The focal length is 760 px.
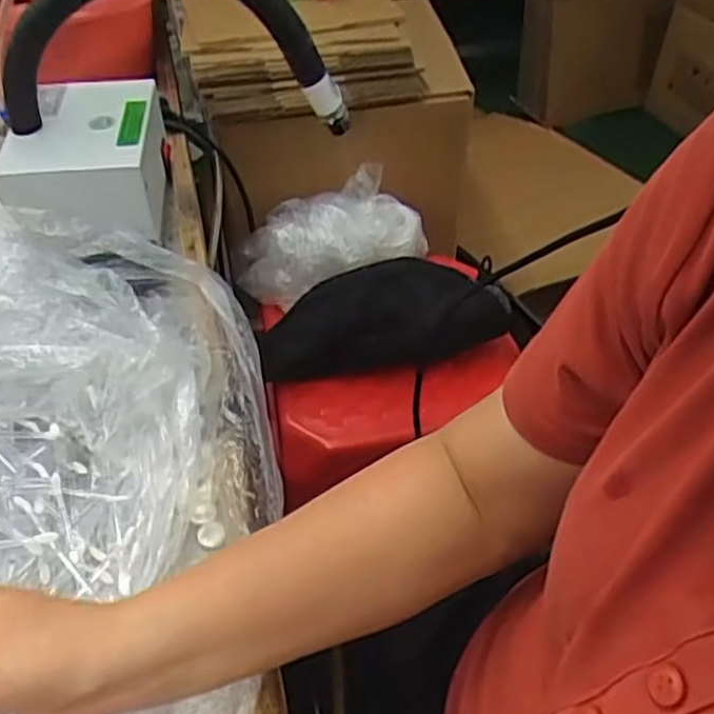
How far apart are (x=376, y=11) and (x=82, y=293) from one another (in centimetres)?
71.5

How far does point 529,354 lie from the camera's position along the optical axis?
371 mm

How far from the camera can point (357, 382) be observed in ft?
2.699

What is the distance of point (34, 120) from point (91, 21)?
0.139 meters

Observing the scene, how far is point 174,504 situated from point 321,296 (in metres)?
0.369

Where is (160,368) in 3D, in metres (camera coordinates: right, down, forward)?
(-0.137, 0.008, 0.522)

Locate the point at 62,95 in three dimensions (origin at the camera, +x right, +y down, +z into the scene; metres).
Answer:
(-0.286, -0.254, 0.719)

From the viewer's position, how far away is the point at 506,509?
1.318 ft

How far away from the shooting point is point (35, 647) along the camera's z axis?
1.059ft

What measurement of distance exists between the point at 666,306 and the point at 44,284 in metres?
0.403

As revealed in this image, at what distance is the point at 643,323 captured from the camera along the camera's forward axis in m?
0.294

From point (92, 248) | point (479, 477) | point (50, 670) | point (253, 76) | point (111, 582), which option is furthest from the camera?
point (253, 76)

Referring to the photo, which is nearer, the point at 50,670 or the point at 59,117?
the point at 50,670

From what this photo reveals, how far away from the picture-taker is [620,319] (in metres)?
0.308

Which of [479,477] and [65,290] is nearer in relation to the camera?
[479,477]

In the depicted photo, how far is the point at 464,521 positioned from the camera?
41.4cm

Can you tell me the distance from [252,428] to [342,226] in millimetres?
408

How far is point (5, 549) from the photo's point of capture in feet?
1.544

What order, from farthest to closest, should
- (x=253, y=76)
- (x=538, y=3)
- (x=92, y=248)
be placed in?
1. (x=538, y=3)
2. (x=253, y=76)
3. (x=92, y=248)

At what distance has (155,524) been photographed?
0.496m

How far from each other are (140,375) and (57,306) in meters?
0.075

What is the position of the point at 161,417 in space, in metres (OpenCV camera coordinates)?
(-0.141, 0.044, 0.544)

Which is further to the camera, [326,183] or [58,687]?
[326,183]
